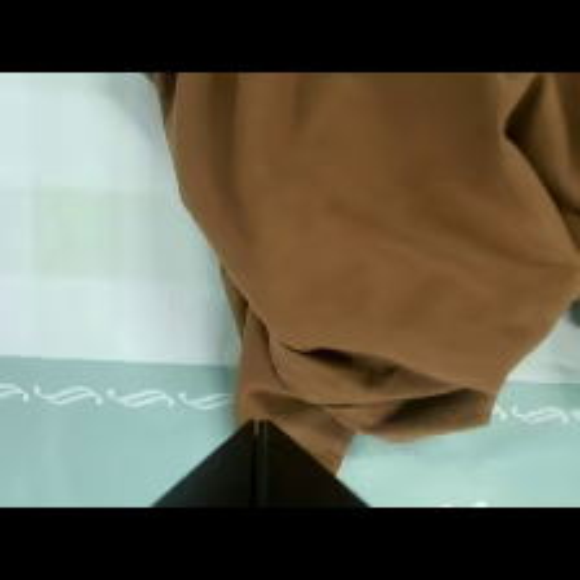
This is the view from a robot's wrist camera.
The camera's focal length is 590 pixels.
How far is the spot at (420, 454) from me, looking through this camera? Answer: Around 34.3 cm.
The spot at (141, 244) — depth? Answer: The depth is 28.9 cm.
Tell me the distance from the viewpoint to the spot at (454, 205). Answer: It's about 26.7 cm away.
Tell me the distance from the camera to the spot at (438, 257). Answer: It's roughly 26.8 cm from the lens.
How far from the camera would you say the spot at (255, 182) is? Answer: 26.0 cm from the camera.
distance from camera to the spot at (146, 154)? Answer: Maybe 27.6 cm.
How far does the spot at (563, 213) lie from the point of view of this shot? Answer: Roughly 29.1 cm from the viewpoint.
